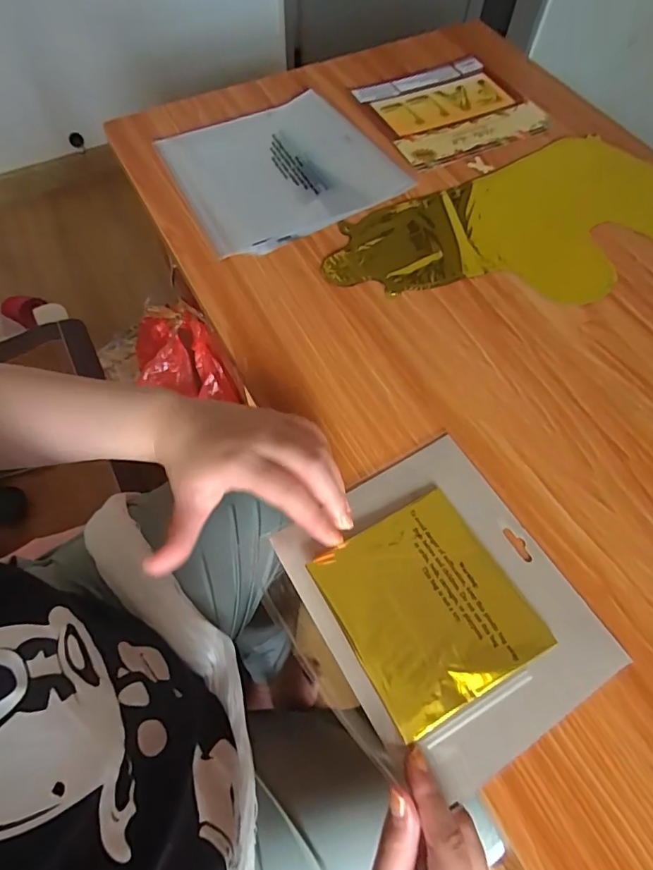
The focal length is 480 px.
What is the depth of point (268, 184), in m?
0.518
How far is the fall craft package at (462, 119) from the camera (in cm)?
58.1
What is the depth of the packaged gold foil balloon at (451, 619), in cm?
32.5
